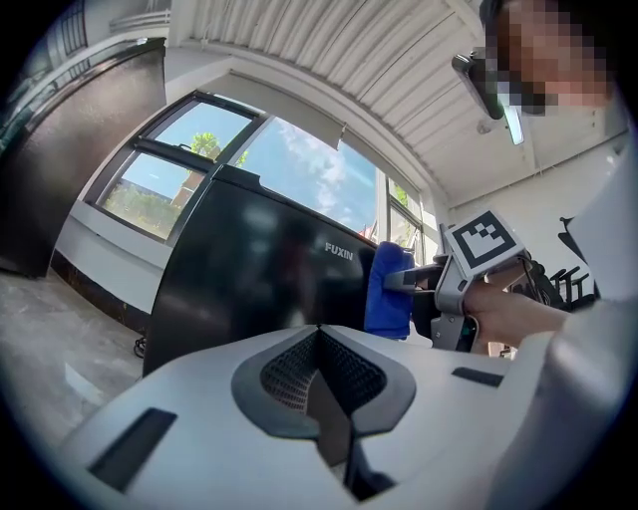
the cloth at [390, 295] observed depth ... 213 mm
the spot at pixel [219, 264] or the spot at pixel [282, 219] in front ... the spot at pixel [219, 264]
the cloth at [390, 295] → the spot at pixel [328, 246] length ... 122 mm
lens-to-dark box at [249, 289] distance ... 162 mm
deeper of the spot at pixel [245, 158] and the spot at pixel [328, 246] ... the spot at pixel [245, 158]
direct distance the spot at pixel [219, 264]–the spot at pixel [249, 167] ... 1220 mm
